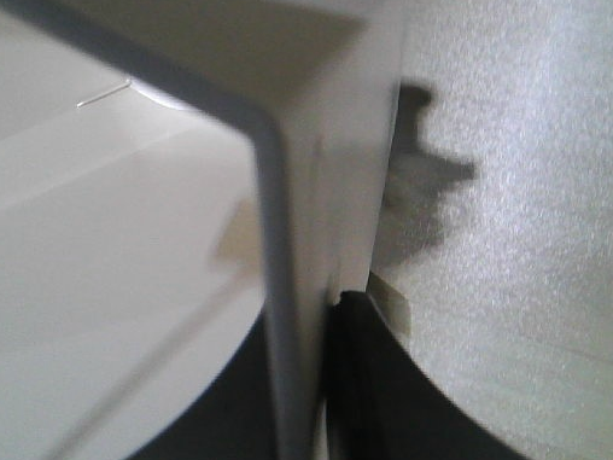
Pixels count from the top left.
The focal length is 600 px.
Would you say the surface at (97, 414) sits under 130mm away from the camera? (Y/N) N
Please estimate how far the surface at (503, 34) lies from the surface at (587, 256). Measure in millimetres. 275mm
Estimate the distance between the camera and the surface at (587, 256). Measure in millimetres. About 696mm from the camera.
Where along the depth axis is the surface at (448, 117), counting from the camera? Measure in millimetres. Close to 710mm.
Under 400mm from the camera, the surface at (542, 274)? (Y/N) N
Give the depth of the surface at (520, 383) relative to the camera. Measure in millimetres. About 747mm from the camera.
whats closer to the camera the surface at (503, 34) or the surface at (267, 46) The surface at (267, 46) is nearer the lens.
